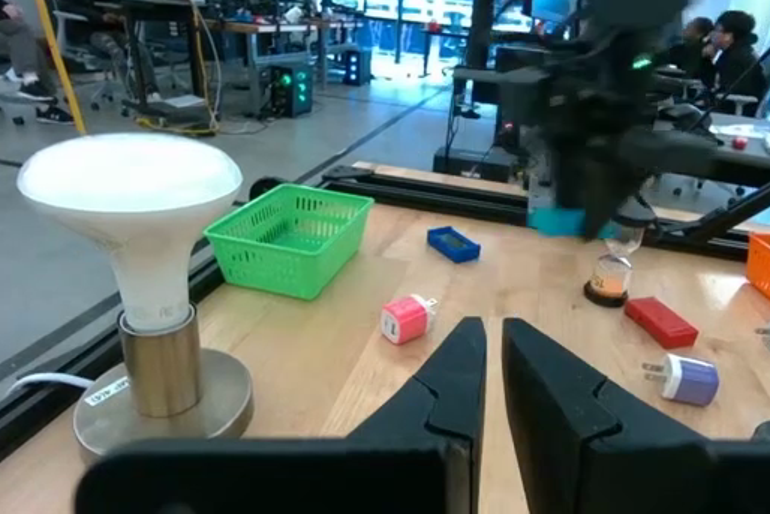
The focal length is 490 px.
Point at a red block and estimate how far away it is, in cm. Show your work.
Position in the image: (662, 324)
Endpoints: (629, 299), (689, 345)
Span in pixels = sqrt((689 - 629)^2 + (345 - 299)^2) = 76 px
Real span: about 6.7 cm
Depth = focal length * real span / span in pixels = 490 * 6.7 / 76 = 43.2 cm
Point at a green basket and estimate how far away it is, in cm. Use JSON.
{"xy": [294, 259], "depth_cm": 42.0}
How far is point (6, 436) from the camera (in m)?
0.274
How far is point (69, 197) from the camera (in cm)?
20.3
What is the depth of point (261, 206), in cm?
50.8
